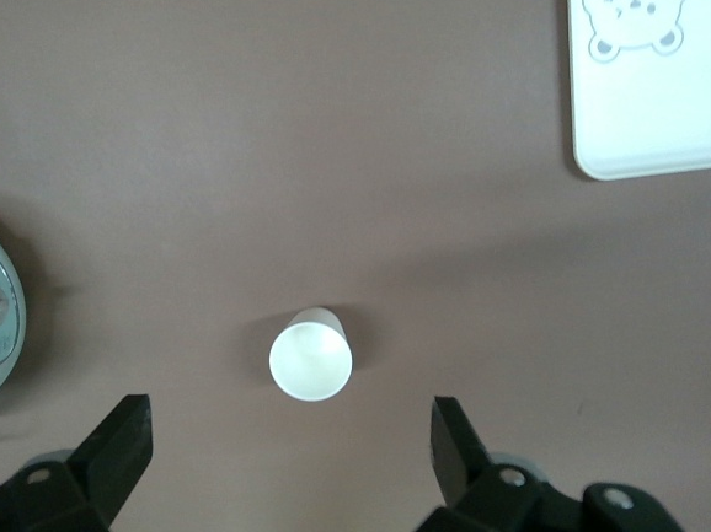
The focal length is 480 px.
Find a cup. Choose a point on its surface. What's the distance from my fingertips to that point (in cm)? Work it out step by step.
Where the fingertips would meet: at (291, 422), depth ≈ 16.4 cm
Cup: at (310, 360), depth ≈ 44.8 cm
Ahead = object depth - fingertip depth = 44.8 - 16.4 = 28.4 cm
Right of the fingertips ≈ 0.0 cm
Down from the fingertips ≈ 4.9 cm
Distance = √(ahead² + right² + down²) = √(28.4² + 0.0² + 4.9²) = 28.8 cm
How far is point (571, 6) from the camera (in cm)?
46.6
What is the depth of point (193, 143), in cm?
49.5
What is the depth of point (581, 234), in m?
0.504
